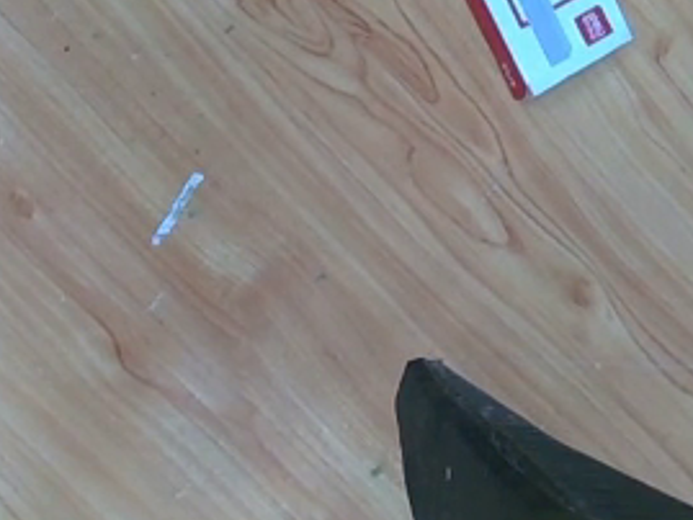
Question: Give me the range from the camera to the spot at pixel (73, 423).
Answer: 0.31 m from the camera.

Question: What's the distance from my viewpoint to the spot at pixel (560, 83)?
Answer: About 0.34 m.

Question: Along the viewing direction, how far away is the spot at pixel (155, 160)?
Answer: 0.31 m.

Question: Report the depth value at the spot at pixel (617, 449).
Answer: Depth: 0.35 m.

